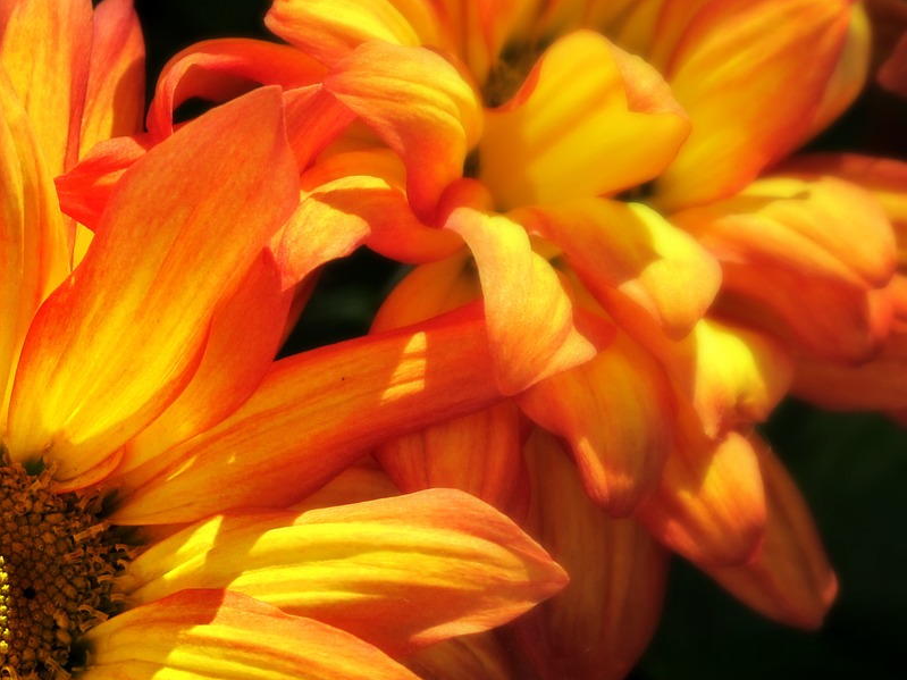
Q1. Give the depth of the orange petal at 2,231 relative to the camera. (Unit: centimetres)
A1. I'd say 13.1 centimetres.

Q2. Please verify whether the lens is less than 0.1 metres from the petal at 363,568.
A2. no

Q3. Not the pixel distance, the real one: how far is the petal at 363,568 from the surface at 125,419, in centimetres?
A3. Looks like 1.7 centimetres.

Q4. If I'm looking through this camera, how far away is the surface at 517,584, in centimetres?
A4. Close to 12.9 centimetres.

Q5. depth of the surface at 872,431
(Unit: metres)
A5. 0.181 metres, roughly.

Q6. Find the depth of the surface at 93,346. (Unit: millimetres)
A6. The camera is 136 millimetres from the surface at 93,346.

